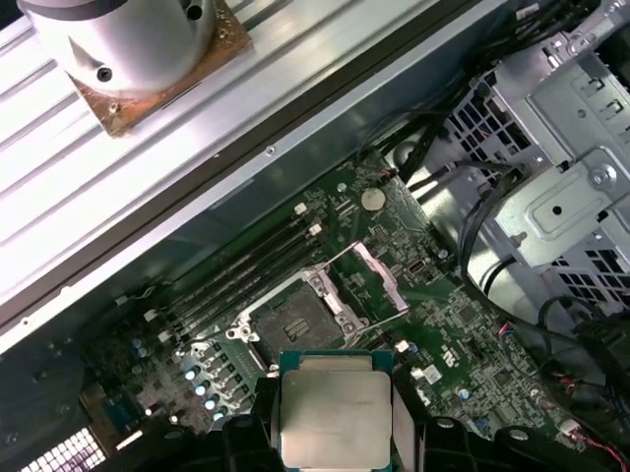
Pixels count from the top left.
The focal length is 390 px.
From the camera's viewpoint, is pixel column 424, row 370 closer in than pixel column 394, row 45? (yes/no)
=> no
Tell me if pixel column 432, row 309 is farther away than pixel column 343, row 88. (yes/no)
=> yes
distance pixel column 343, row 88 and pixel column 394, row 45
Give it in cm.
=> 3.2
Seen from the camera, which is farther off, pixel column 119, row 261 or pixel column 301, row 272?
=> pixel column 301, row 272
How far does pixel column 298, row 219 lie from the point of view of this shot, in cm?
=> 32.1
